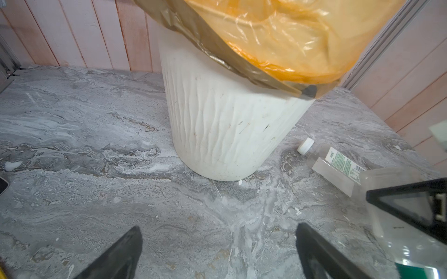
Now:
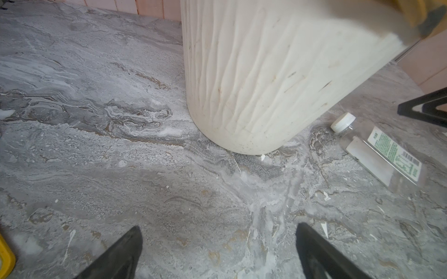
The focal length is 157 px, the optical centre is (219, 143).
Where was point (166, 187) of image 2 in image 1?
[156, 217]
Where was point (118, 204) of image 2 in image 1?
[113, 236]
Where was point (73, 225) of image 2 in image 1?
[72, 260]
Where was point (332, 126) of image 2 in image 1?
[298, 149]
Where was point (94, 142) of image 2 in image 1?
[92, 183]
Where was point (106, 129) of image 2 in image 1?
[102, 170]
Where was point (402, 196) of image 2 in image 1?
[364, 204]
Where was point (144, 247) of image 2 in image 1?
[136, 273]
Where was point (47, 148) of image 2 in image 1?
[50, 192]
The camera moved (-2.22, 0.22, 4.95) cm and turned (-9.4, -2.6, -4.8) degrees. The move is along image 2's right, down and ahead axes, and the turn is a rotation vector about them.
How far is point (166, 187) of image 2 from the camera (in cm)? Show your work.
Same point in image 1: (156, 217)
Lens distortion: small, but non-square pixels can throw off triangulation
Depth by eye ≈ 21.7 cm
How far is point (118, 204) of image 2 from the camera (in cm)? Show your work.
Same point in image 1: (113, 236)
Lens distortion: small, but non-square pixels can throw off triangulation
Depth by eye ≈ 19.6 cm
